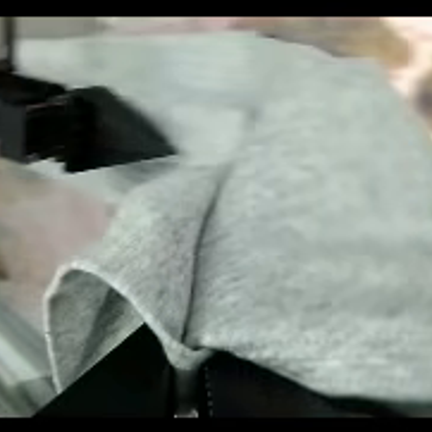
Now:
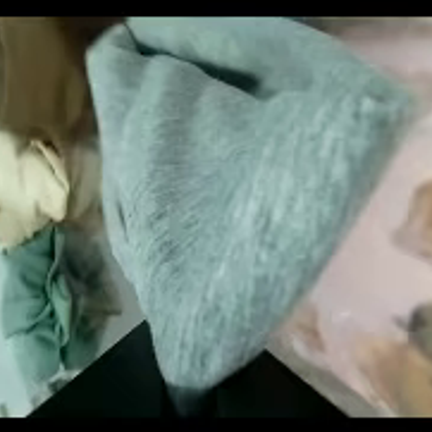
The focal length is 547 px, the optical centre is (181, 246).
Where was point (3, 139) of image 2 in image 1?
out of view
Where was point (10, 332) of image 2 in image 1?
out of view
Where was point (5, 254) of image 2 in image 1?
out of view
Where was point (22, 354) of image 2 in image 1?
out of view
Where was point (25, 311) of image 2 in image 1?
out of view
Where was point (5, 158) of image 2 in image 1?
out of view
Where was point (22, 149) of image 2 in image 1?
out of view
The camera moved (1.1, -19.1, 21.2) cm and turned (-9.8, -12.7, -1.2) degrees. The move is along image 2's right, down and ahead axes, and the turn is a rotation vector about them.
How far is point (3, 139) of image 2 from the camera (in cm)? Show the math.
In image 1: out of view, so can't triangulate
Depth ≈ 61.6 cm
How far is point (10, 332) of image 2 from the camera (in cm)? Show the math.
In image 1: out of view, so can't triangulate
Depth ≈ 67.3 cm
